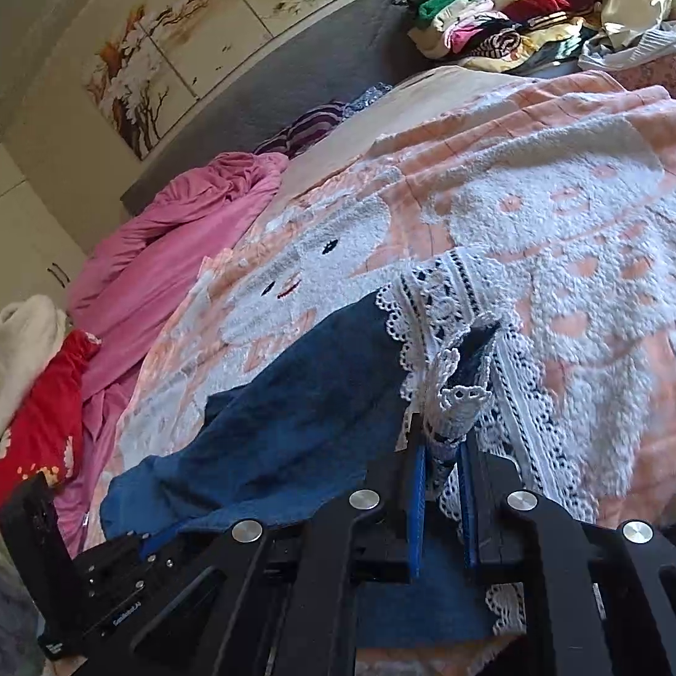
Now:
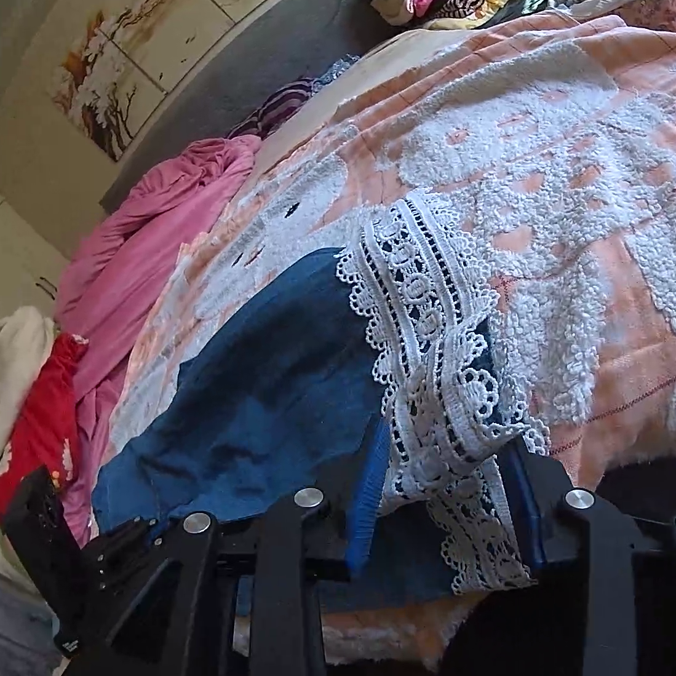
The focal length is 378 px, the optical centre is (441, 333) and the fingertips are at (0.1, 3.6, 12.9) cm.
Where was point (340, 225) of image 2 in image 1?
[386, 275]
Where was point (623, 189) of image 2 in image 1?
[669, 284]
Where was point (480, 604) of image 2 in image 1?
[510, 644]
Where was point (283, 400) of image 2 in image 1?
[318, 438]
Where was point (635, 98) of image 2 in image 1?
out of view
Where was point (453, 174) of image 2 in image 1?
[509, 245]
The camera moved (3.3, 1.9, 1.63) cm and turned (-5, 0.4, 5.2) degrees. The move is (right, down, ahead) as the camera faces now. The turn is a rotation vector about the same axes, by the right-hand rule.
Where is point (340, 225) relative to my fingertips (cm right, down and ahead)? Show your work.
Same point in image 1: (386, 275)
Lens distortion: too large to triangulate
Depth by eye ≈ 33.0 cm
Right of the camera ≈ -9.3 cm
Down from the camera ≈ -9.9 cm
From the fingertips = (right, down, depth) − fingertips = (-9.3, -9.9, 33.0) − (0.1, 3.6, 12.9) = (-9.4, -13.5, 20.1) cm
Between the fingers? no
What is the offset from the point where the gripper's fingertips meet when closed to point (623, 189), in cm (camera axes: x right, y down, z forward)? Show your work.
Same point in image 1: (669, 284)
Lens distortion: too large to triangulate
Depth by eye ≈ 17.3 cm
Right of the camera ≈ 9.6 cm
Down from the camera ≈ -7.6 cm
From the fingertips = (right, down, depth) − fingertips = (9.6, -7.6, 17.3) − (0.1, 3.6, 12.9) = (9.5, -11.2, 4.4) cm
Between the fingers? no
